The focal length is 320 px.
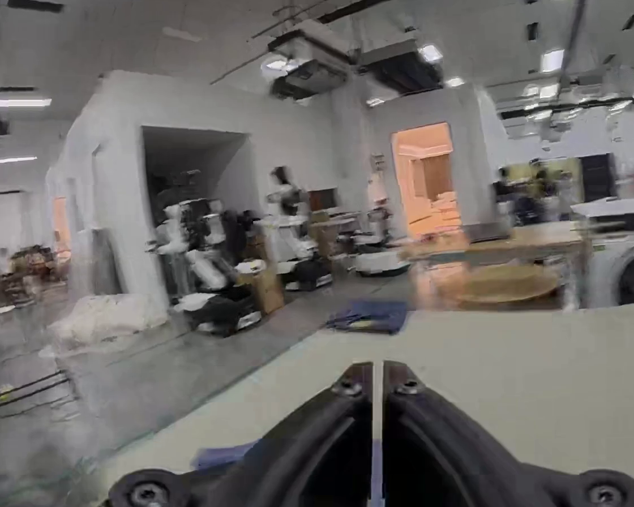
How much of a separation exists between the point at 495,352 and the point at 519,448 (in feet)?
1.18

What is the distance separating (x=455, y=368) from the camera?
2.341 ft

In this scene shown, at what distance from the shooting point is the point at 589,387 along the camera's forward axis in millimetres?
468

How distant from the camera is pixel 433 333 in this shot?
92.7 cm

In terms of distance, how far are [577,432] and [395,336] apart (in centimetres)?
61.8

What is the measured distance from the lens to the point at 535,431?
1.408 feet

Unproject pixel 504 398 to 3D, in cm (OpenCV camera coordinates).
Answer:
(37.2, 31.4, 55.0)

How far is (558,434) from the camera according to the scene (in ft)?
1.30

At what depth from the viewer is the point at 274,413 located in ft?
2.43

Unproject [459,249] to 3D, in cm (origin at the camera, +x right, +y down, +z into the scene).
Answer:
(78.0, -1.4, 164.7)

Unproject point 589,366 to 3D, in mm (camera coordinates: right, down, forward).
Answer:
(605, 283, 530)

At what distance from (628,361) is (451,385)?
44.0 centimetres

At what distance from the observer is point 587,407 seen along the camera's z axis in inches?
16.55

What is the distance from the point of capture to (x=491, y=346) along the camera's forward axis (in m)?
0.77

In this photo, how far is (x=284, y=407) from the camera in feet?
2.51
